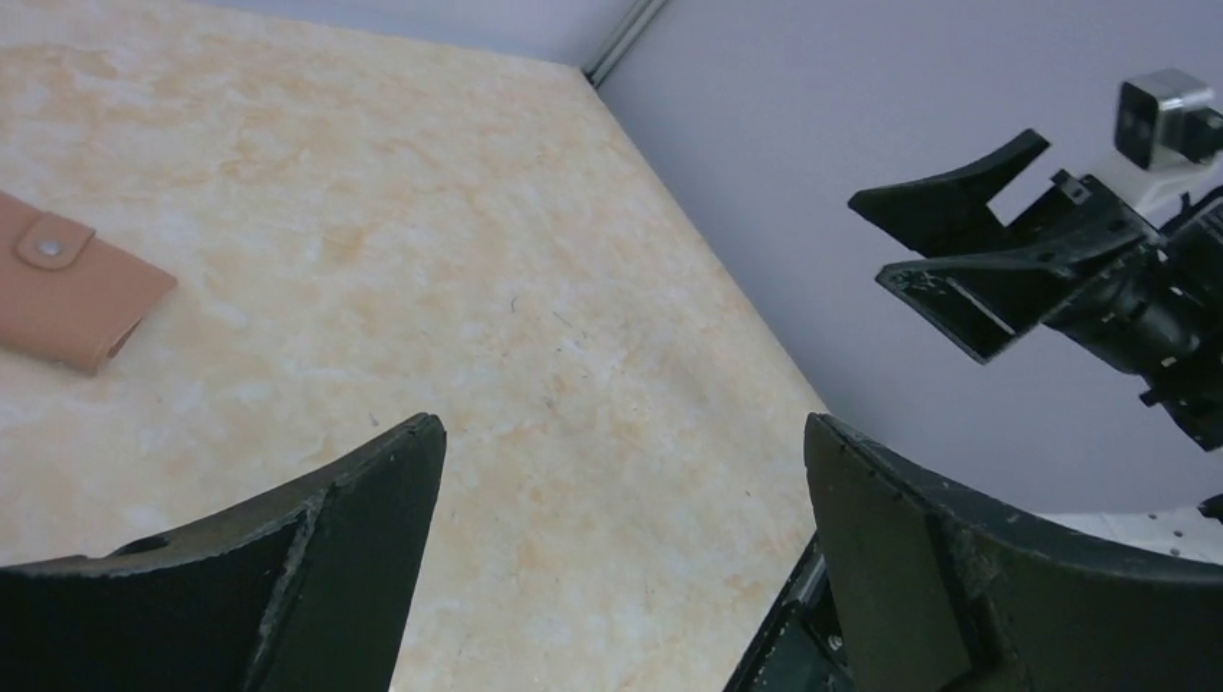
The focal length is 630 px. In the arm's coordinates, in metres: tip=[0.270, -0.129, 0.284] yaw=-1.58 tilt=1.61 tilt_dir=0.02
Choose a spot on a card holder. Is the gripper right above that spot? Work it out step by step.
Card holder: pixel (82, 289)
Where the gripper would land: (308, 685)
Gap right in the image ~ -0.175 m
Gap up in the image ~ 0.151 m
Image right, in the arm's axes = (cos(yaw), sin(yaw)) = (cos(-1.58), sin(-1.58)) = (-0.009, -1.000)
Image up, in the arm's axes = (-sin(yaw), cos(yaw)) = (1.000, -0.009)
Move = gap right * image right + gap up * image up = -0.175 * (-0.009, -1.000) + 0.151 * (1.000, -0.009) = (0.153, 0.174) m
Goal = tip + move = (0.270, -0.129) + (0.153, 0.174) = (0.423, 0.045) m
Distance to move = sqrt(0.153**2 + 0.174**2) = 0.232 m
Lined up (within 0.02 m)? 0.232 >= 0.02, so no
